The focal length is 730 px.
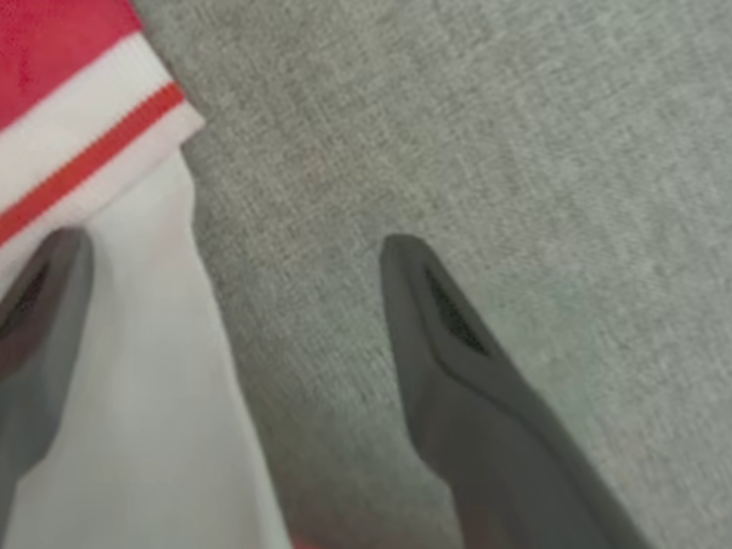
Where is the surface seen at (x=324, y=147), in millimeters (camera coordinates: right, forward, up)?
(-6, 115, 20)

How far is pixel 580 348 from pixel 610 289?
0.012 m

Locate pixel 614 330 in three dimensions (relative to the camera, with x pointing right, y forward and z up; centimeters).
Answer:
(4.2, 14.2, -0.9)

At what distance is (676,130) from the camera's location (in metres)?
0.132

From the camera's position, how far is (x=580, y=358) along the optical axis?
0.465 ft

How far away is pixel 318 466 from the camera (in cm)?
13.4

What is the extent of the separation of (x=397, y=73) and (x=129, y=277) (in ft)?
0.170

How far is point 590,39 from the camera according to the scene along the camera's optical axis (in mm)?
122

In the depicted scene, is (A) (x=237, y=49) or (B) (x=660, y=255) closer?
(A) (x=237, y=49)

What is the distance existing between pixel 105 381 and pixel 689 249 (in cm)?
10.2

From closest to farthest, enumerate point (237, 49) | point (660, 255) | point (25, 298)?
point (25, 298)
point (237, 49)
point (660, 255)

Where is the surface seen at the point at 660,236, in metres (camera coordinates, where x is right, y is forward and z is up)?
(0.049, 0.138, 0.007)

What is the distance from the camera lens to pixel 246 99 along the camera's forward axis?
109mm

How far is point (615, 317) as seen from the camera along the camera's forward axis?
141 mm

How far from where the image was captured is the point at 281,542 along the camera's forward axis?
0.125 meters

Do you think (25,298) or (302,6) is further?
(302,6)

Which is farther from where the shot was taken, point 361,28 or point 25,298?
point 361,28

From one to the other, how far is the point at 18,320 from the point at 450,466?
5.2 cm

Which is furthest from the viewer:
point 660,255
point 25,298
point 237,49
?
point 660,255

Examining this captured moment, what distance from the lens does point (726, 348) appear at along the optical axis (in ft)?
0.492

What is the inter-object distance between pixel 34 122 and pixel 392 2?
0.057 metres

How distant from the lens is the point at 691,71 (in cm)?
12.9
